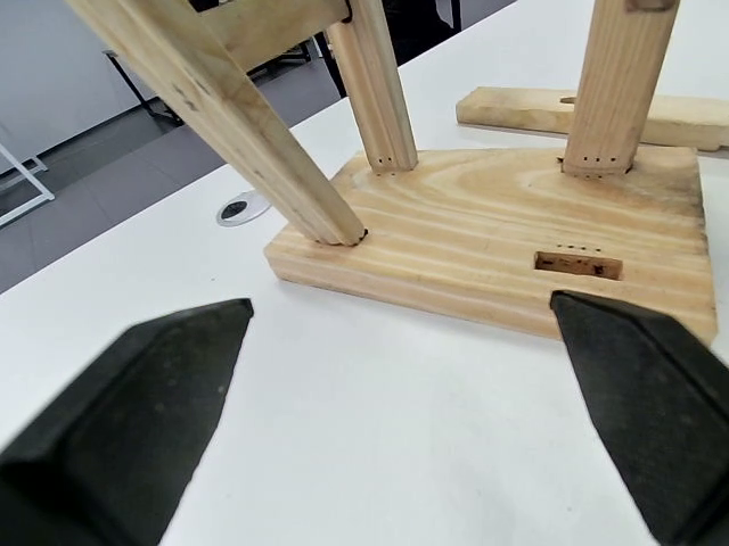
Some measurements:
Pixel [328, 253] — depth?
22.0 cm
How far would I have to move to get from pixel [328, 253] to pixel [402, 269] in a straight line?
5.3 cm
Would you say pixel [411, 188] is behind pixel [590, 273], depth-wise, from the camera's view? (yes/no)
yes
what depth is pixel [300, 404] at
19.3 cm
i need the depth for pixel [575, 286]
16.2 cm
Compute the depth of pixel [50, 278] in camera coordinates.
34.7 cm
